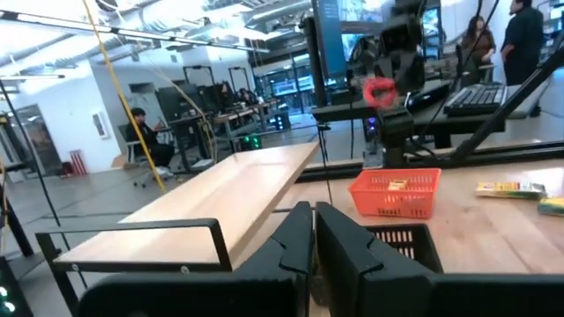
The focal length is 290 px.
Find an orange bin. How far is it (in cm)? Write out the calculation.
Pixel: (406, 202)
Edges: (351, 193), (434, 193)
Size in pixels = 434 - 351 = 83 px
Actual size ≈ 14.3 cm
Depth = focal length × actual size / size in pixels = 290 × 14.3 / 83 = 50.0 cm
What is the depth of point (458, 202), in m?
0.528
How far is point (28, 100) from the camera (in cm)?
455.9
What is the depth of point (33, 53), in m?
4.341
